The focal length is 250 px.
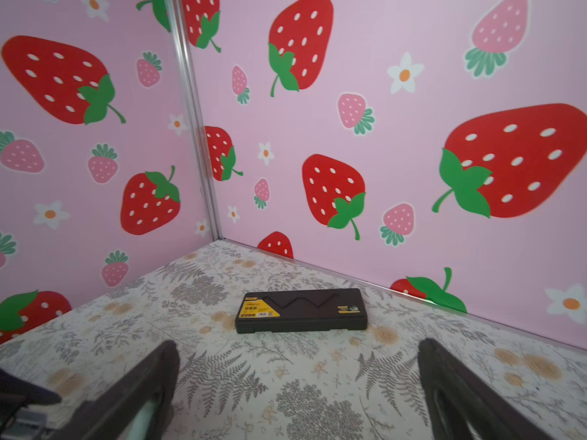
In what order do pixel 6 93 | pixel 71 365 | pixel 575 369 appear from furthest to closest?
pixel 6 93
pixel 71 365
pixel 575 369

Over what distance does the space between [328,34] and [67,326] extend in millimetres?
805

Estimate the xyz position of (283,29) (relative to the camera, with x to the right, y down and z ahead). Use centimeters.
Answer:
(-2.3, -41.5, 56.3)

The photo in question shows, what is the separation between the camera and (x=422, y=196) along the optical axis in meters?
0.48

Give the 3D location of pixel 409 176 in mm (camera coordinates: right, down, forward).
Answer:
(234, -83, 489)

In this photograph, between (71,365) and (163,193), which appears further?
(163,193)

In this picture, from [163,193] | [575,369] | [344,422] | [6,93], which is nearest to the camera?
[344,422]

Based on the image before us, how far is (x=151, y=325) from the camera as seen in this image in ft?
1.72

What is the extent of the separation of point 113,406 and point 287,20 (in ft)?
2.22

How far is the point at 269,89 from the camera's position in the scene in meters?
0.64

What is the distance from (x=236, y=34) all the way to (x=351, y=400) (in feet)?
2.60

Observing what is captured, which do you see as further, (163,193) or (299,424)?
(163,193)

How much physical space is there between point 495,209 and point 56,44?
96.2cm

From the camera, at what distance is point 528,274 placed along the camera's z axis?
1.358 feet

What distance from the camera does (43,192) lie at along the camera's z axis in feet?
1.90

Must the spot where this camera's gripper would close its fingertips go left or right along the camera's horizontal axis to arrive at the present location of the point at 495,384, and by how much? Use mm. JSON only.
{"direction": "right", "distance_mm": 281}

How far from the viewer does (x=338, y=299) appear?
497 mm

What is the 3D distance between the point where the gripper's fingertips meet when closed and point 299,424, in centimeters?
30.1

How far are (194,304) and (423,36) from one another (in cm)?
67.3

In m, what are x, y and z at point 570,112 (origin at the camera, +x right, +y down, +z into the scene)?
(0.389, -0.142, 0.333)

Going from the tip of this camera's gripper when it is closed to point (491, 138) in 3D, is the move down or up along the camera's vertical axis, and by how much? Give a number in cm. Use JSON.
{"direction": "up", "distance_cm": 17.4}

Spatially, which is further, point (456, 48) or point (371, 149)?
point (371, 149)

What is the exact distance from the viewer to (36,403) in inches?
7.08

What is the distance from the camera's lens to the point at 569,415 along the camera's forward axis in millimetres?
299

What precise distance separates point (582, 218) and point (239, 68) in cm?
76.7

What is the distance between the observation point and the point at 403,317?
0.47 m

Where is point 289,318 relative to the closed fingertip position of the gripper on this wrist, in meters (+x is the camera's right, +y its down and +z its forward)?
(-0.008, 0.122, 0.367)
